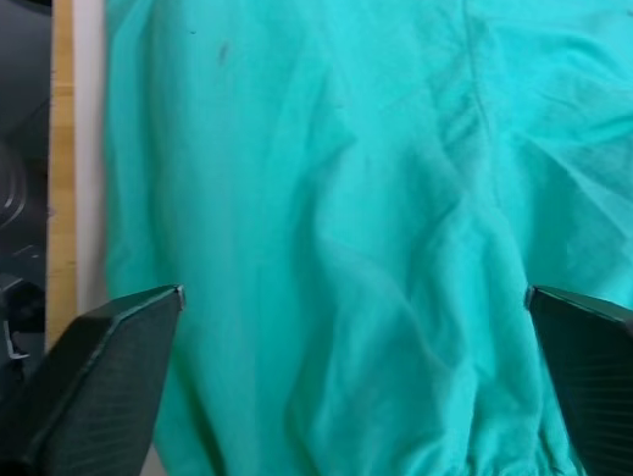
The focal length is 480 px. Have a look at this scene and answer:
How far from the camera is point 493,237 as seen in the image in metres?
0.16

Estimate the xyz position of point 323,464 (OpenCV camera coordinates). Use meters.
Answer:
(0.002, 0.058, 0.120)

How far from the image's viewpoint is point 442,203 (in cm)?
16.6

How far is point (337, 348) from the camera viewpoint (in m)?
0.13

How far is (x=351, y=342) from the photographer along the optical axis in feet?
0.43

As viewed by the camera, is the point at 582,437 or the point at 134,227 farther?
the point at 134,227

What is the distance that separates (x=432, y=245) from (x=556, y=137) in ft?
0.29

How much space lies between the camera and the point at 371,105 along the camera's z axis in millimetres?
199

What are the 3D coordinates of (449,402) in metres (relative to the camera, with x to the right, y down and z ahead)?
(0.035, 0.044, 0.125)

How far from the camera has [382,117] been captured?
198 millimetres

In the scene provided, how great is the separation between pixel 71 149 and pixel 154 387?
110 millimetres

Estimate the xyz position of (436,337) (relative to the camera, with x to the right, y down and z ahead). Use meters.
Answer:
(0.035, 0.029, 0.137)

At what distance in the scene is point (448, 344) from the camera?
0.443 ft

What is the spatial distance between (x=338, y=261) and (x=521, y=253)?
70 mm

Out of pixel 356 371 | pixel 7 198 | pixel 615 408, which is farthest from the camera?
pixel 7 198

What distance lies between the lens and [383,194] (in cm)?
16.7

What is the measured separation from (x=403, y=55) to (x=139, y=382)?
18.7cm

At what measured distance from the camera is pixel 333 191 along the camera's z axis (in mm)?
158

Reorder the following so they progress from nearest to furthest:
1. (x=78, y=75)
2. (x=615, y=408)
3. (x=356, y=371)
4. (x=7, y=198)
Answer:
(x=615, y=408) → (x=356, y=371) → (x=78, y=75) → (x=7, y=198)

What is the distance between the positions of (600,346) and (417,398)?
0.06m

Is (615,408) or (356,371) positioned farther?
(356,371)

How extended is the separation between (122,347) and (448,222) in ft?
0.38

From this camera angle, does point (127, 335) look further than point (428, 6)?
No
